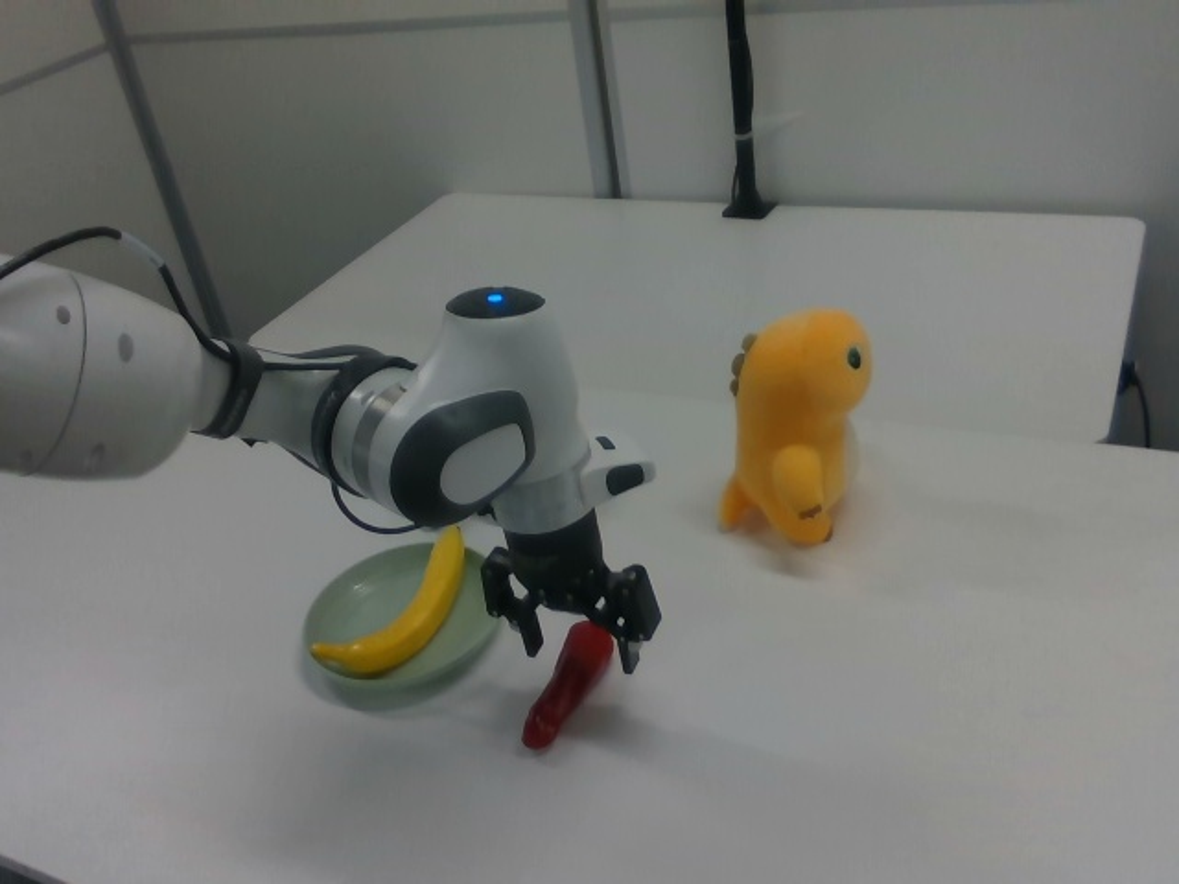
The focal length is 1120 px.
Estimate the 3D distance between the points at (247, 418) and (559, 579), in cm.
26.6
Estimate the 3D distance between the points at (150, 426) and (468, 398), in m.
0.220
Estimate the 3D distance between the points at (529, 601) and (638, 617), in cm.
9.5
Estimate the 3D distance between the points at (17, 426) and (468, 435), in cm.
27.5
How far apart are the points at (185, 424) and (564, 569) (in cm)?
34.5
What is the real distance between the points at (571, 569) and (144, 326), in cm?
39.5
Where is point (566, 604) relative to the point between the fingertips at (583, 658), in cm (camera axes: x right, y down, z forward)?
-1.3, -5.3, -4.7
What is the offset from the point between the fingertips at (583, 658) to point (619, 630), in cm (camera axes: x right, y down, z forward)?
3.0, -3.3, -5.7
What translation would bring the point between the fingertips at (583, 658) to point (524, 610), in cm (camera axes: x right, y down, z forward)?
-4.9, -4.6, -3.1
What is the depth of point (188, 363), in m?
0.599
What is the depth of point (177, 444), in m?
0.613
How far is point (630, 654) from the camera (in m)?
0.925
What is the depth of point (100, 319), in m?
0.559
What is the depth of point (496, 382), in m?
0.756
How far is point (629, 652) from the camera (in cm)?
92.4
